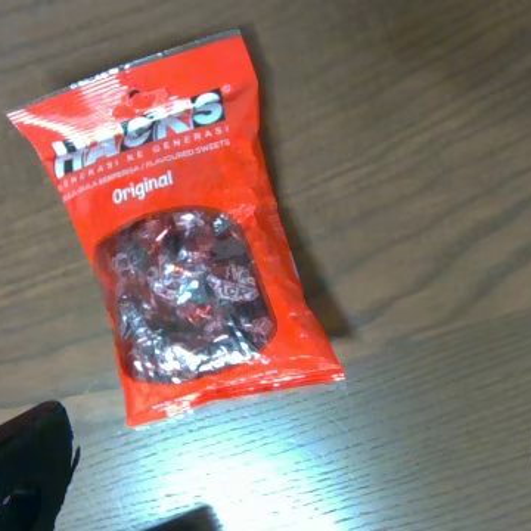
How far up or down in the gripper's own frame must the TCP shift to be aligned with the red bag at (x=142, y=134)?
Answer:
3.3 centimeters up
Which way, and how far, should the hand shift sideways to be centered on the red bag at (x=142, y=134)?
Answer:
7.2 centimeters to the left
